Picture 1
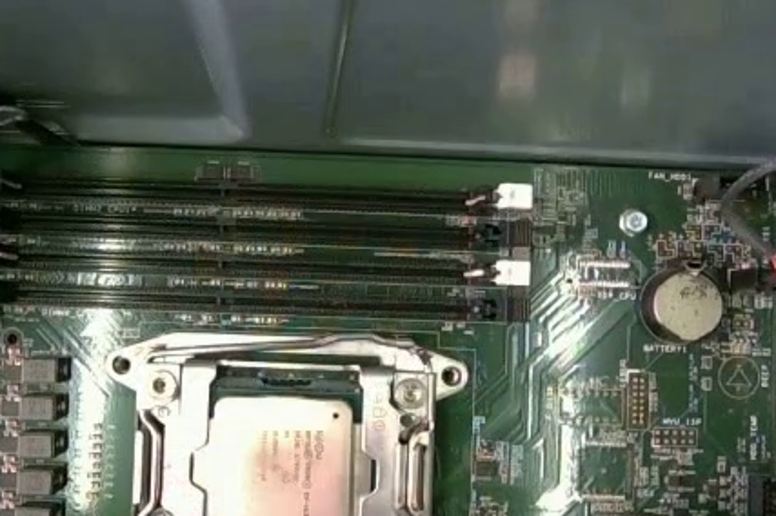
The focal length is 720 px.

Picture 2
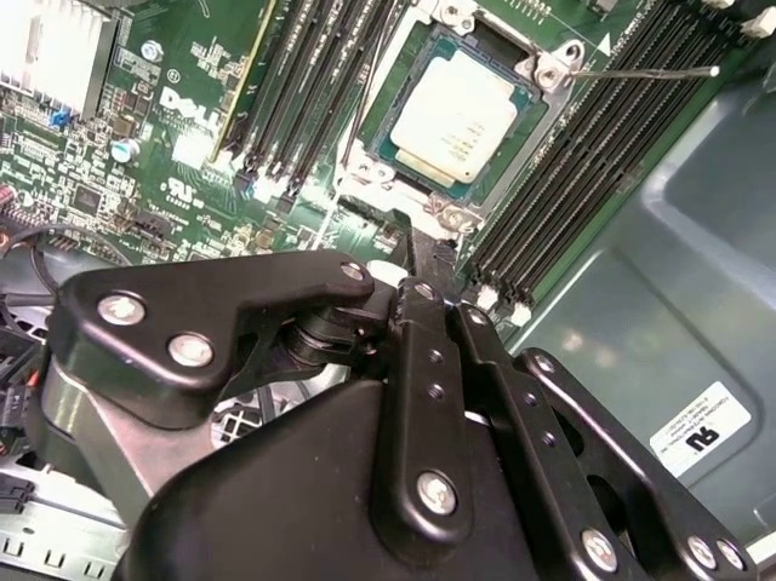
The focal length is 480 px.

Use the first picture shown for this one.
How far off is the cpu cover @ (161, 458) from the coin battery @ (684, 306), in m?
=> approx 0.153 meters
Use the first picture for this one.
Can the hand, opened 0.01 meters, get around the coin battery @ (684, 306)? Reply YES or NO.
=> NO
